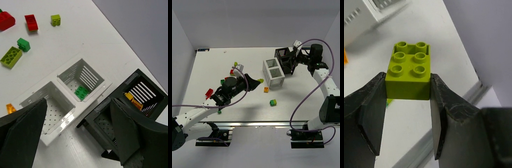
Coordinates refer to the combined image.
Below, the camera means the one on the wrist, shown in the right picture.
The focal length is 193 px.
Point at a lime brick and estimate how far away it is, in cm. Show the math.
Pixel: (408, 68)
Edge pixels: (387, 72), (430, 72)
Size in pixels = 430 - 387 = 43 px
True size ≈ 3.1 cm
Distance = focal length · true size / size in pixels = 193 · 3.1 / 43 = 13.9 cm
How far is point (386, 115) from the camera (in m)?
0.400
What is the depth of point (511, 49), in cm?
66.3
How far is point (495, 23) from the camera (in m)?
0.671
